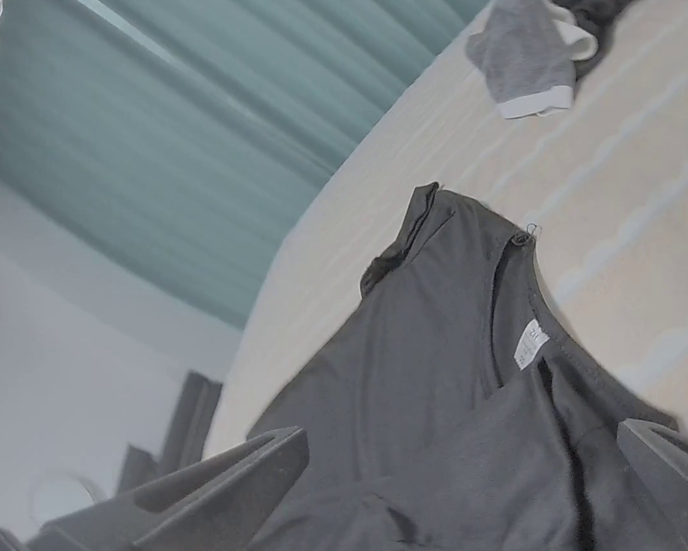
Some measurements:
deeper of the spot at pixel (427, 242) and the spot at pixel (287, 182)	the spot at pixel (287, 182)
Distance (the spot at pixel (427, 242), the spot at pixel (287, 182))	1681 mm
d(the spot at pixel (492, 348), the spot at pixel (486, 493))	95 mm
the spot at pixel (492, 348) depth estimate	212 mm
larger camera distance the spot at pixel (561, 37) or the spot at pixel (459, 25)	the spot at pixel (459, 25)
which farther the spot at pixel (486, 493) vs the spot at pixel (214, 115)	the spot at pixel (214, 115)
